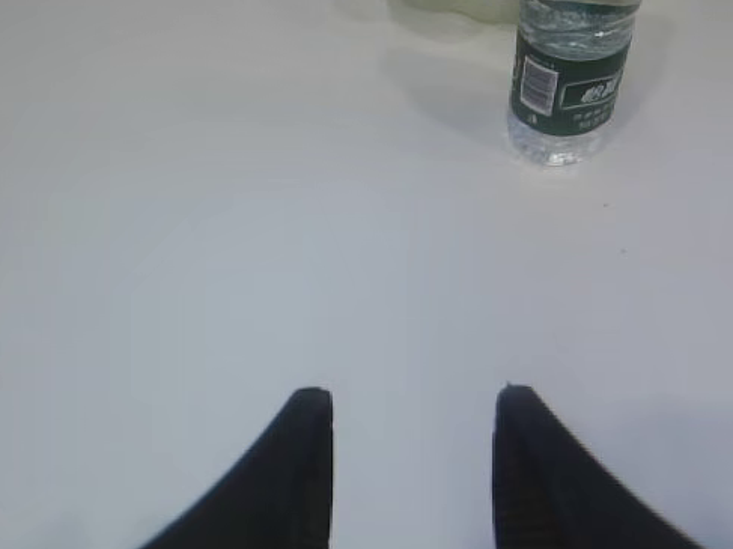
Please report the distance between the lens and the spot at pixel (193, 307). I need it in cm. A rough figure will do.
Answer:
40
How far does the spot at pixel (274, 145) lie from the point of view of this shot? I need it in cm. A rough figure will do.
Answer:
46
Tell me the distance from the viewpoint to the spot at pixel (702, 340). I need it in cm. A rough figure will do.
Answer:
37
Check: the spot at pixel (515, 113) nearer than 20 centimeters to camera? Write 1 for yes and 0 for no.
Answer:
0
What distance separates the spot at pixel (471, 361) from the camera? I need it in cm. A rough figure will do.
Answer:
37
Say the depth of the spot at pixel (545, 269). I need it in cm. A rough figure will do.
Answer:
39
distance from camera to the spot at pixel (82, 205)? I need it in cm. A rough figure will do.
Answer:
44
